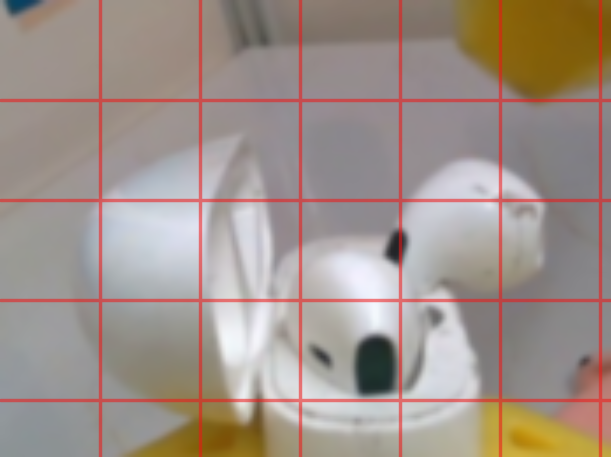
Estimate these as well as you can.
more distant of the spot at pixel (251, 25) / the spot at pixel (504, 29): spot at pixel (251, 25)
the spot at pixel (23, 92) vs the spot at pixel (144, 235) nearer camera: spot at pixel (144, 235)
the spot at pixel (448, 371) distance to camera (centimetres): 8
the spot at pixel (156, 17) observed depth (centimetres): 80
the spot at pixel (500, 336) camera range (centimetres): 37
